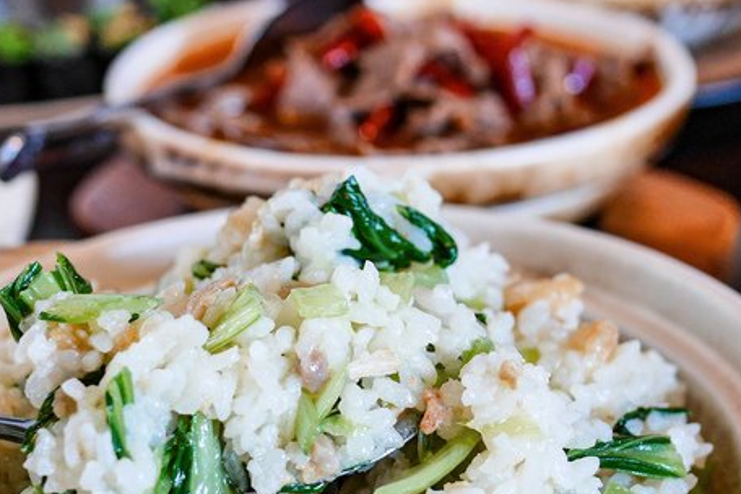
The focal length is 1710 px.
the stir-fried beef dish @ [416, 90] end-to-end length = 171 mm
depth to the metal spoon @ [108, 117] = 554 mm
